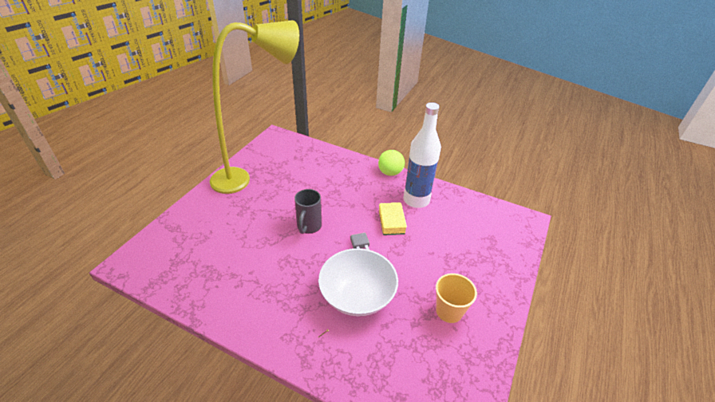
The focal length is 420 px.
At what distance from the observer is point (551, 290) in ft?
6.863

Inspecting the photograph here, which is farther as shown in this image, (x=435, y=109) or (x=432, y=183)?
(x=432, y=183)

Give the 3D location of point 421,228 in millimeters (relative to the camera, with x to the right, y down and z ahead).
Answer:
(172, 74, 1124)

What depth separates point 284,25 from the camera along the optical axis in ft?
3.320

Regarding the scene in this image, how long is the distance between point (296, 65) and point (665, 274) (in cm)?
222.2

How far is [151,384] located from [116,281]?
0.952 m

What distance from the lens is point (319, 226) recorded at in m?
1.101

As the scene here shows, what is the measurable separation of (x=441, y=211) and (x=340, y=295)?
1.300 ft

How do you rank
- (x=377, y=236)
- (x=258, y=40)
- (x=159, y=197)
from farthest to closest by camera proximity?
(x=159, y=197) > (x=377, y=236) > (x=258, y=40)

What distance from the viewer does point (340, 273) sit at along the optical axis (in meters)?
0.983

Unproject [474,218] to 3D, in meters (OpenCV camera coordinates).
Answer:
(0.322, 0.047, 1.159)

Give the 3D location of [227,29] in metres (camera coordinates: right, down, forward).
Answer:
(-0.298, -0.392, 0.960)

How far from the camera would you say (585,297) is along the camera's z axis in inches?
81.36

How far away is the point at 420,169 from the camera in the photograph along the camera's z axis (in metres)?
1.090

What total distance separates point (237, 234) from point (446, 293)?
1.785ft

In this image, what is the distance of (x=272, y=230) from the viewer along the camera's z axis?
1.102m

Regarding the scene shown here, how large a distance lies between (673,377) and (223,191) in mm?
1976

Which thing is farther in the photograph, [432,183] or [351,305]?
[432,183]

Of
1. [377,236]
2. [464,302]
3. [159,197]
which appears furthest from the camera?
[159,197]

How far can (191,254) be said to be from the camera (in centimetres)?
103.3

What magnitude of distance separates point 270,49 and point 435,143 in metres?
0.465

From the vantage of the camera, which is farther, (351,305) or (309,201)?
(309,201)

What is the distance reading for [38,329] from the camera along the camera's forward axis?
6.081 feet
